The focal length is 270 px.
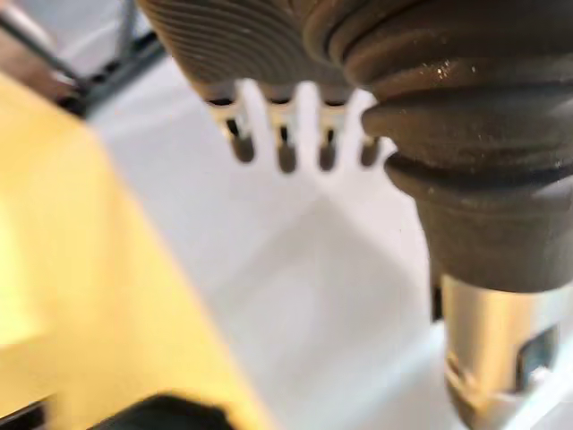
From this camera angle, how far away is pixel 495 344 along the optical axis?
93mm

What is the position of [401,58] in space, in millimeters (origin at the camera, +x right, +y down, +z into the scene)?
(25, -39, 65)

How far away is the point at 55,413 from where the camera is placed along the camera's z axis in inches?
5.26

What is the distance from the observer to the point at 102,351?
178 mm

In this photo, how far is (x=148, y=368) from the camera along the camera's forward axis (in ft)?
0.643

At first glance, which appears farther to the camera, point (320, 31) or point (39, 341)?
point (39, 341)

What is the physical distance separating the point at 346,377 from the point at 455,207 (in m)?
0.553

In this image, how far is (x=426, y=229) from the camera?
0.301 ft

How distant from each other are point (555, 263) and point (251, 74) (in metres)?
0.119

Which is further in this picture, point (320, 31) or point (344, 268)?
point (344, 268)

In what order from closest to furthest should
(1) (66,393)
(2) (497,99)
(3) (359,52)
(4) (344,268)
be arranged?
(2) (497,99)
(3) (359,52)
(1) (66,393)
(4) (344,268)

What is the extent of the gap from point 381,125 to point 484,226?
40 millimetres

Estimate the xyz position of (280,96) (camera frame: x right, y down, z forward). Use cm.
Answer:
(-0.7, -5.8, 12.6)

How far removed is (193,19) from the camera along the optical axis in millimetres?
83

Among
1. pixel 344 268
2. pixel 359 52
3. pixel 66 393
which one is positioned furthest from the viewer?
pixel 344 268

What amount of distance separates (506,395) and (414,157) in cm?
9.9

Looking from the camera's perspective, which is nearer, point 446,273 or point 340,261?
point 446,273

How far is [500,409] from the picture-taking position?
0.105 m

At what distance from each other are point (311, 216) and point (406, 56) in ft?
1.820

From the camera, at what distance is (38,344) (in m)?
0.151

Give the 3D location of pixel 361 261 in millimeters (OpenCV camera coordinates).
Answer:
(143, 84, 587)

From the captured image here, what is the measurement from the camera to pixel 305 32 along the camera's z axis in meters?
0.079

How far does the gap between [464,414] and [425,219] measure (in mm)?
91
